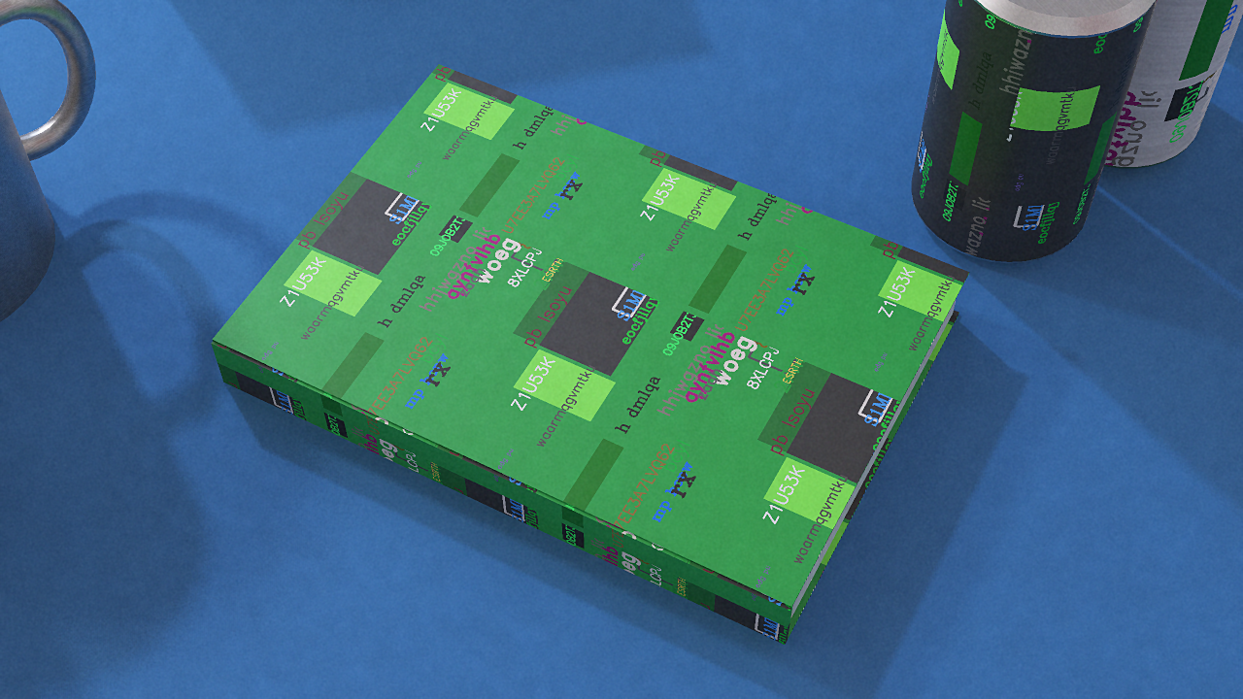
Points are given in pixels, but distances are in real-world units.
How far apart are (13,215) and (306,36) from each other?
155 mm

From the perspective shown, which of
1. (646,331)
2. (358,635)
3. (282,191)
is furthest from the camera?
(282,191)

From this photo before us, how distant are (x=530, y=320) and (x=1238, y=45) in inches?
12.65

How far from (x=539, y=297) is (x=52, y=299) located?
18.1 centimetres

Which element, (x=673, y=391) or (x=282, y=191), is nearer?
(x=673, y=391)

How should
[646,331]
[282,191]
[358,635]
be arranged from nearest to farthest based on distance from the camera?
[358,635], [646,331], [282,191]

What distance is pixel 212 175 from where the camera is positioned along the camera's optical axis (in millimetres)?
680

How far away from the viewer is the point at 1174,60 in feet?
2.061

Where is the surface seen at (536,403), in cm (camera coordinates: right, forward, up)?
(-2.8, 58.8, -1.8)

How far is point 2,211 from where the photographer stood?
0.613 m

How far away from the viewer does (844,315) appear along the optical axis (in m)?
0.609

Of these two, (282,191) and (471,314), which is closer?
(471,314)

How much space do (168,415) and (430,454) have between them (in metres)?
0.099

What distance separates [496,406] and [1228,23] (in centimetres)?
28.9

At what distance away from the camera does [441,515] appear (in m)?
0.592

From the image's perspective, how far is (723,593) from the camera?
0.558 m

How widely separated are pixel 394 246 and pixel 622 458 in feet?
0.393

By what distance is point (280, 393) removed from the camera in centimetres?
60.8

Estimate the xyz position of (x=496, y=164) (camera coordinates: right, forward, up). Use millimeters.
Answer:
(-46, 650, 68)

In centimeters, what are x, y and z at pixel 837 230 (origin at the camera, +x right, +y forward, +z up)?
(7.7, 63.1, 4.2)

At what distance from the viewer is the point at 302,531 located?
58.8 centimetres

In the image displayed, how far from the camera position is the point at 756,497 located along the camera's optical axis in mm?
567
